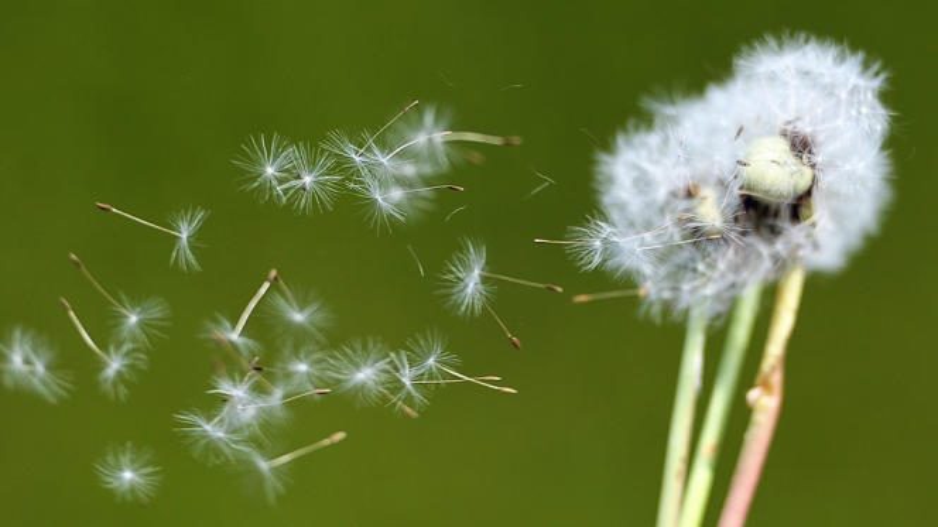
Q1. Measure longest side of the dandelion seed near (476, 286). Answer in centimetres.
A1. 1.4

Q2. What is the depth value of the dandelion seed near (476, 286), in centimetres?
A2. 20.8

